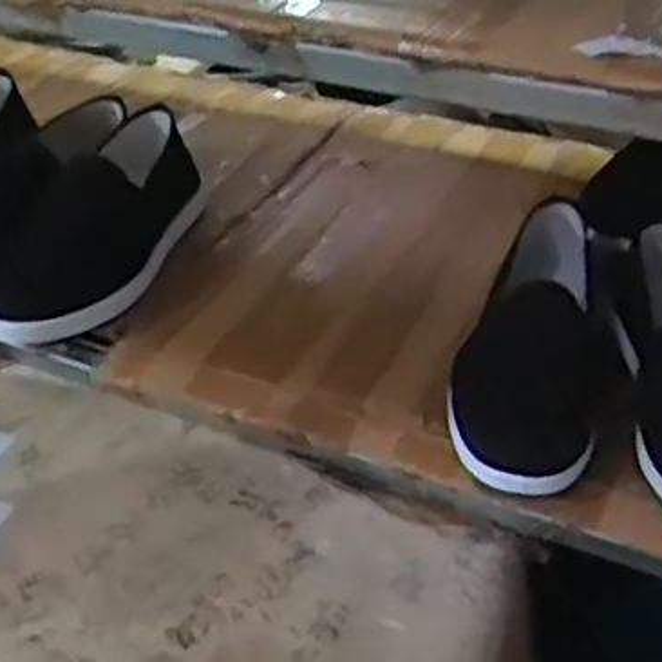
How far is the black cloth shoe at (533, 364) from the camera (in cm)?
71.2
